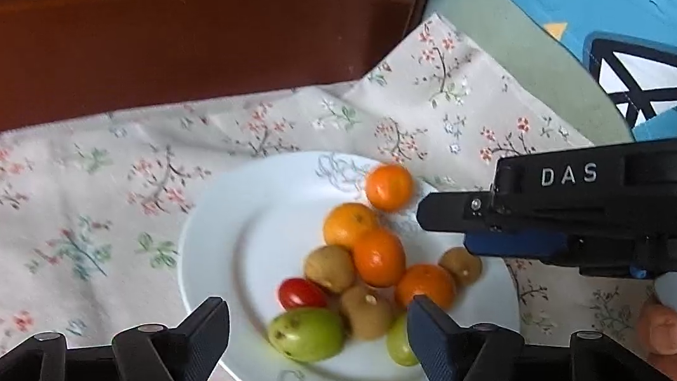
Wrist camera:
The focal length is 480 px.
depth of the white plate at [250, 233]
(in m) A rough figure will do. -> 0.28 meters
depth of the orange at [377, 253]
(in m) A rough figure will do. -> 0.25 meters
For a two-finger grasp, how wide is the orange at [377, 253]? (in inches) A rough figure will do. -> 1 inch
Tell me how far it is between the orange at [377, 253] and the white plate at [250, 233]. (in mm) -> 80 millimeters
